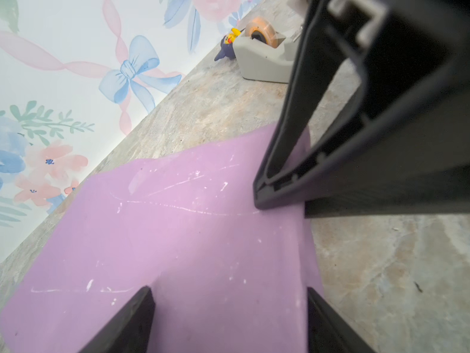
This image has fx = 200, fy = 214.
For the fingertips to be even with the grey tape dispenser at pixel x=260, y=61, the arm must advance 25.1 centimeters.
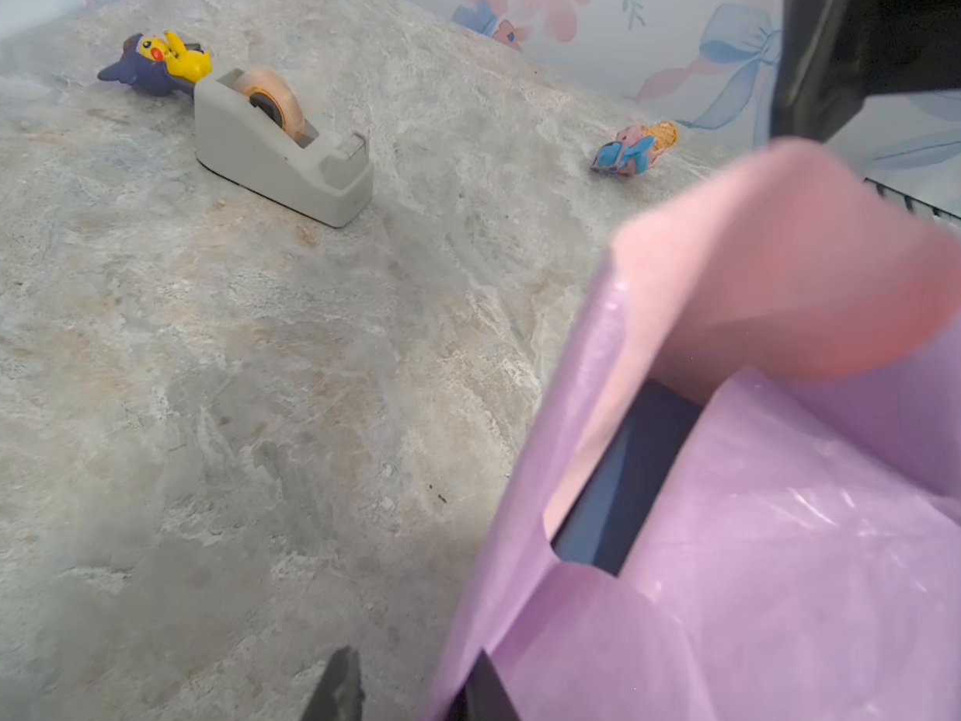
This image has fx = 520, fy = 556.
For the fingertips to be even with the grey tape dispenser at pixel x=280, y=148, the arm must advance 30.0 centimeters.
